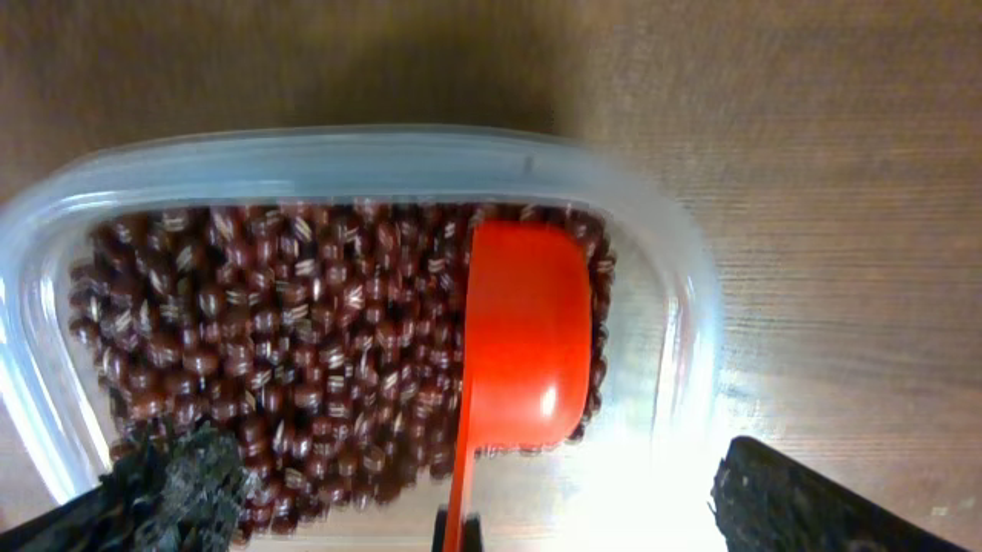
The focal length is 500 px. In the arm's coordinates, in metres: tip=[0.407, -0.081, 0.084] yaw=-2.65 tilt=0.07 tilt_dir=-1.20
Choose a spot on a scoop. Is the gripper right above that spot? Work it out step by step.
Scoop: pixel (527, 322)
Where the gripper would land: (485, 404)
Gap right in the picture ≈ 0.010 m
Gap up in the picture ≈ 0.019 m
Picture right, in the arm's axes = (cos(yaw), sin(yaw)) = (cos(-2.65), sin(-2.65)) = (-0.882, -0.472)
Picture up, in the arm's axes = (-sin(yaw), cos(yaw)) = (0.472, -0.882)
Move = gap right * picture right + gap up * picture up = 0.010 * (-0.882, -0.472) + 0.019 * (0.472, -0.882) = (0.000, -0.021) m
Goal = tip + move = (0.407, -0.081) + (0.000, -0.021) = (0.407, -0.102) m
Length of the move = sqrt(0.000^2 + (-0.021)^2) = 0.021 m
Lined up (within 0.02 m)? 0.021 >= 0.02, so no
